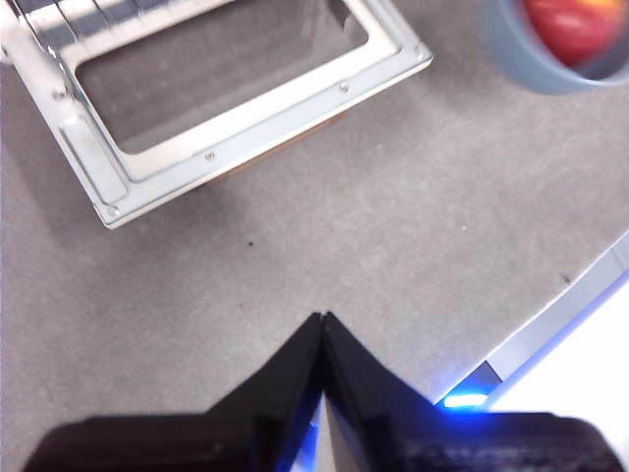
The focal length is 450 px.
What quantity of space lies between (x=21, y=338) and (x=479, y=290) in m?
0.351

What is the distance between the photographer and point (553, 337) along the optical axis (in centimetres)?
38.1

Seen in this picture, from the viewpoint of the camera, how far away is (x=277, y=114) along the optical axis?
346 mm

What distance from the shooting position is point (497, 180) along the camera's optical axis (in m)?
0.411

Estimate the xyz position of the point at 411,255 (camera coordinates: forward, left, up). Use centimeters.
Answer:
(37.8, -7.6, -1.6)

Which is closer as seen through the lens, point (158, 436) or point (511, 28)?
point (158, 436)

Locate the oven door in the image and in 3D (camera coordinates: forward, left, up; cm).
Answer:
[227, 118], at (34.0, 7.2, 9.0)

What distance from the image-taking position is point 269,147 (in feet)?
1.113

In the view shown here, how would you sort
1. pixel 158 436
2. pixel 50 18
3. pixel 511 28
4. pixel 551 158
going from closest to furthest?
1. pixel 158 436
2. pixel 511 28
3. pixel 50 18
4. pixel 551 158

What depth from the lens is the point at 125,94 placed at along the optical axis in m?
0.379

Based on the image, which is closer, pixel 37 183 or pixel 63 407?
pixel 63 407

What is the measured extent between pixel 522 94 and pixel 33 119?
0.439m

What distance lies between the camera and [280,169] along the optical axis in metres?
0.381

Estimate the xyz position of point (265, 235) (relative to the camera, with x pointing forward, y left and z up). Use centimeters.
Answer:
(36.3, 4.6, 0.1)

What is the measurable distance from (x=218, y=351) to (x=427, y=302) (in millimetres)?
170

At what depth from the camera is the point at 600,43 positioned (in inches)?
11.97

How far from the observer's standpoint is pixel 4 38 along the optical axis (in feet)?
1.045

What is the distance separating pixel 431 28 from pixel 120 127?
30.9cm
